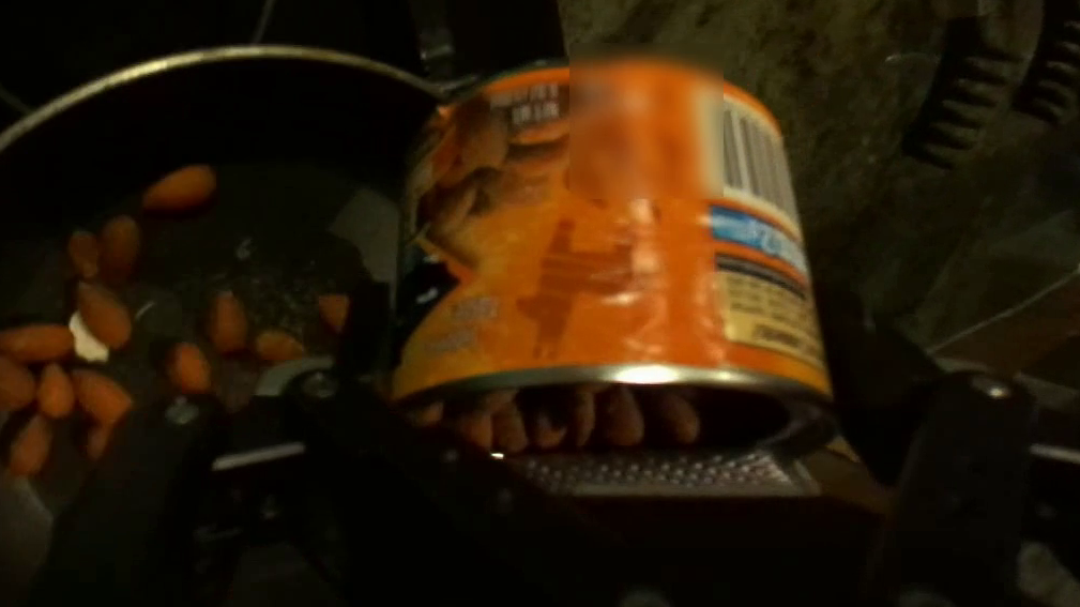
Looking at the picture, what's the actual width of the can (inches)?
2.8 in, roughly.
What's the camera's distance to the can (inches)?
4.9 in, roughly.
